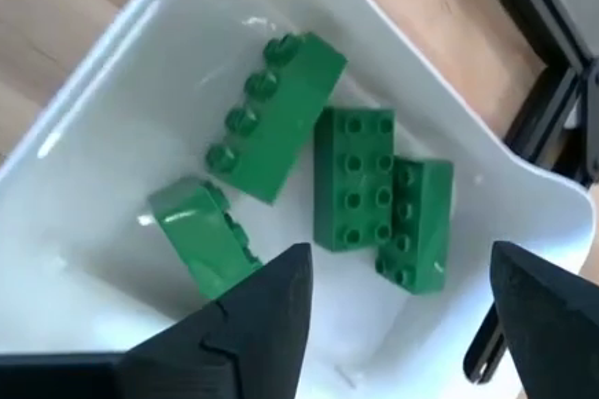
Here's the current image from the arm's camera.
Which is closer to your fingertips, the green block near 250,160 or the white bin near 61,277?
The green block
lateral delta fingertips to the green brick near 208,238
Left: 0.067 m
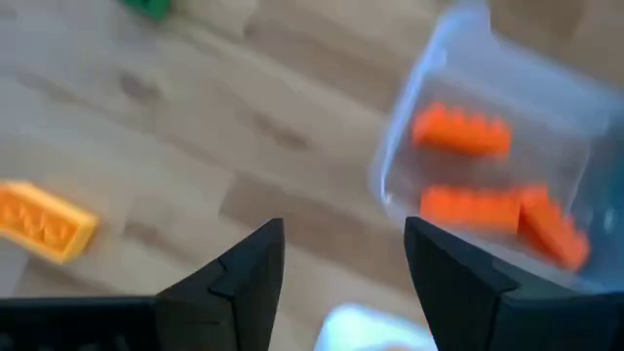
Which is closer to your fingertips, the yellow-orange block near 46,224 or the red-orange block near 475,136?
The red-orange block
